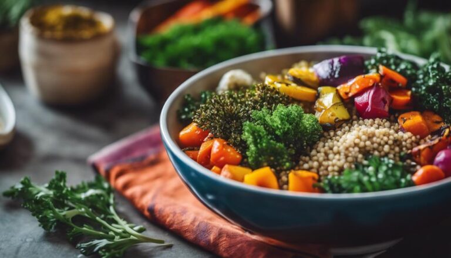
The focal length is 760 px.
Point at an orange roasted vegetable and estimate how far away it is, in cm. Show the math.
Pixel: (357, 85)
Opposite edges: (339, 93), (380, 75)
Span in the image = sqrt((380 - 339)**2 + (93 - 75)**2) = 45 px
Physical span ~ 2.8 cm
Distance from the camera = focal length * physical span / span in the image = 760 * 2.8 / 45 = 47.3 cm
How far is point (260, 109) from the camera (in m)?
0.483
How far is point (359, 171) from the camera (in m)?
0.436
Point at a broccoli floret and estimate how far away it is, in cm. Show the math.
Pixel: (236, 111)
Opposite edges: (201, 127), (282, 93)
Span in the image = sqrt((282 - 201)**2 + (127 - 93)**2) = 88 px
Physical span ~ 5.6 cm
Distance from the camera = focal length * physical span / span in the image = 760 * 5.6 / 88 = 48.4 cm
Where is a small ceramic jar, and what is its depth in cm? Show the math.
Pixel: (67, 60)
Opposite edges: (20, 58), (115, 63)
Span in the image = sqrt((115 - 20)**2 + (63 - 58)**2) = 95 px
Physical span ~ 8.2 cm
Distance from the camera = focal length * physical span / span in the image = 760 * 8.2 / 95 = 65.6 cm
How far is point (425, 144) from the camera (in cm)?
44.8
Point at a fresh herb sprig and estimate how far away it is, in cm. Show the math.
Pixel: (369, 177)
Opposite edges: (317, 185), (407, 172)
Span in the image = sqrt((407 - 317)**2 + (185 - 172)**2) = 91 px
Physical span ~ 5.2 cm
Distance from the camera = focal length * physical span / span in the image = 760 * 5.2 / 91 = 43.4 cm
